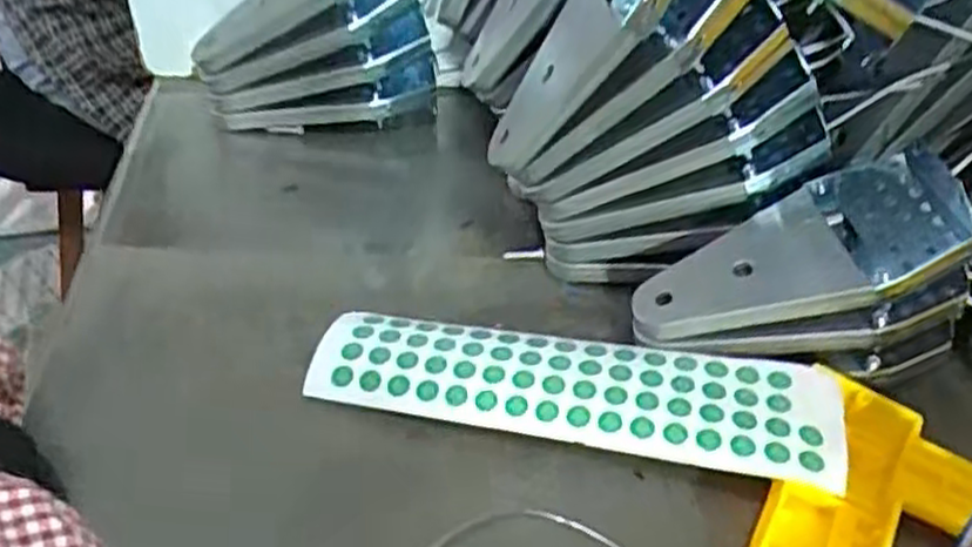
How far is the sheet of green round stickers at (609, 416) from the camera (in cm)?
37.5
